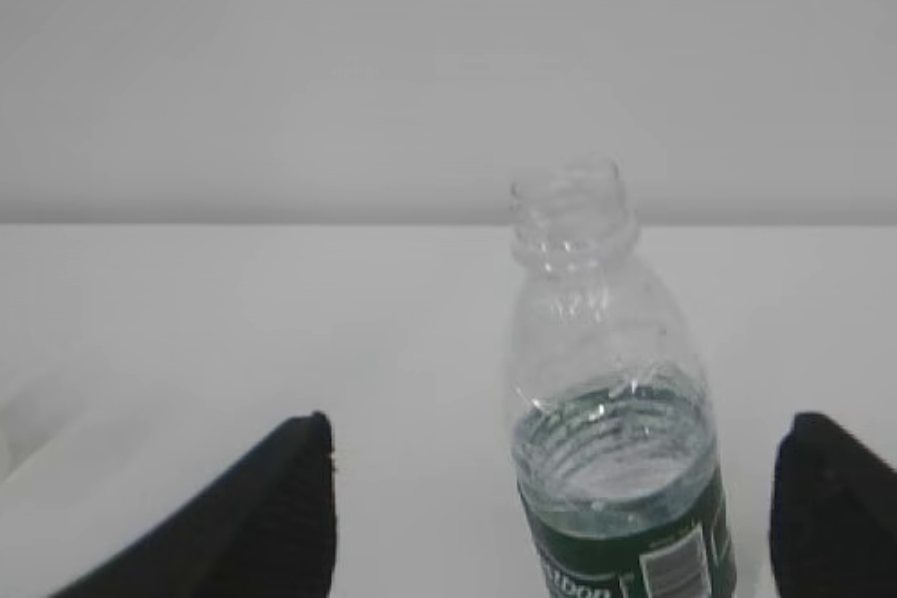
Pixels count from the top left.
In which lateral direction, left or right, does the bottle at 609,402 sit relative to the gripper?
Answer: right
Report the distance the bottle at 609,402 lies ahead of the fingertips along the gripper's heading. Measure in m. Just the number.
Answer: 0.110
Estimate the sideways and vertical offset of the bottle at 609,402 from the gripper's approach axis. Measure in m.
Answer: 0.020 to the right / 0.065 down
